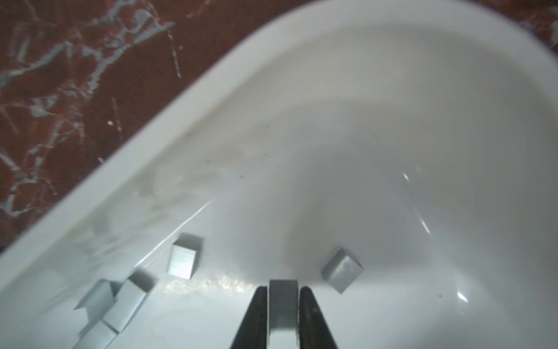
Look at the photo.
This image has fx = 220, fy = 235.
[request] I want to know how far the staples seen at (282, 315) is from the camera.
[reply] 8.3cm
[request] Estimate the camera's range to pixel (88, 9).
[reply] 10.3cm
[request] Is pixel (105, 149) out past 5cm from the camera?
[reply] Yep
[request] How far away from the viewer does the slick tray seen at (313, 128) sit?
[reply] 10.5cm
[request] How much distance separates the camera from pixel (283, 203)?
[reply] 10.9cm
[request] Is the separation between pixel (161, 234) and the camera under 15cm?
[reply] Yep
